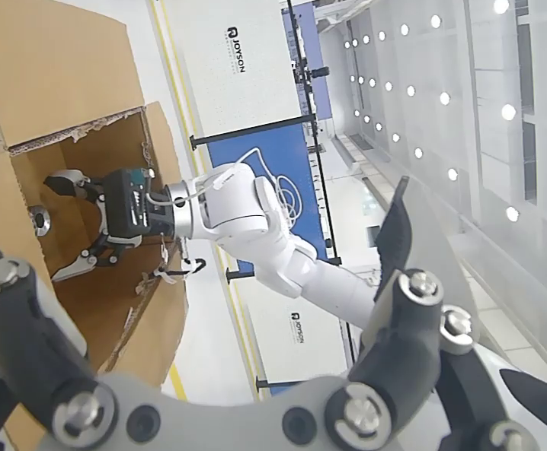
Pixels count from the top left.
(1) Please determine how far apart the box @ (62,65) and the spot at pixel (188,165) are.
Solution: ~298.9 centimeters
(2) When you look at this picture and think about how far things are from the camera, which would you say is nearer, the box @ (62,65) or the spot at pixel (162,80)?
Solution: The closer one is the box @ (62,65).
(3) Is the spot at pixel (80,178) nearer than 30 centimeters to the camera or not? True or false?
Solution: false
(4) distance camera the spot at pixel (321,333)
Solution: Depth: 402.4 centimeters.
